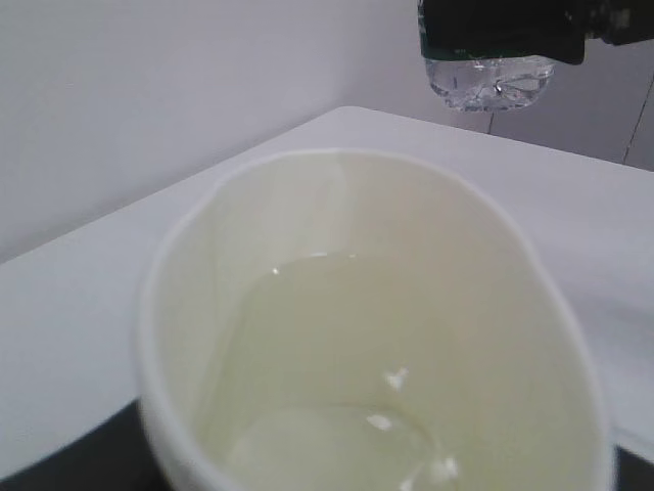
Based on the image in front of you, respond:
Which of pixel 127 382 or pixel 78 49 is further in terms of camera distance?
pixel 78 49

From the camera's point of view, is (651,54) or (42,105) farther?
(651,54)

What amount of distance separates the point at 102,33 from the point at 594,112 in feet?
4.17

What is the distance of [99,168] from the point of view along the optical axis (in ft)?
1.47

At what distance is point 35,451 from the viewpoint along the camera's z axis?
0.887 feet

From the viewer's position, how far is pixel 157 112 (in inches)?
18.78

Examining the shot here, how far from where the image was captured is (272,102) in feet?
2.06

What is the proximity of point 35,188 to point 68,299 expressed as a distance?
0.10 metres

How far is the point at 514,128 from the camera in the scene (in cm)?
143.5

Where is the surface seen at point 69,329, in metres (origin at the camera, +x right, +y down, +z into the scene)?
(-0.178, 0.070, 0.351)

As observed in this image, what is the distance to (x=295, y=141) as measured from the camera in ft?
2.13

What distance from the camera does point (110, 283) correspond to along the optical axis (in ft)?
1.29

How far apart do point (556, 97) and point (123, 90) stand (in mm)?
1221

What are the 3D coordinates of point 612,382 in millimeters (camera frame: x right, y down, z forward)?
(179, 96, 319)

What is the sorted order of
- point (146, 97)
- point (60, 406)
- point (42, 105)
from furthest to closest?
point (146, 97) → point (42, 105) → point (60, 406)

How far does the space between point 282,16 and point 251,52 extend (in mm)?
67

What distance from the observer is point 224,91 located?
1.778 ft
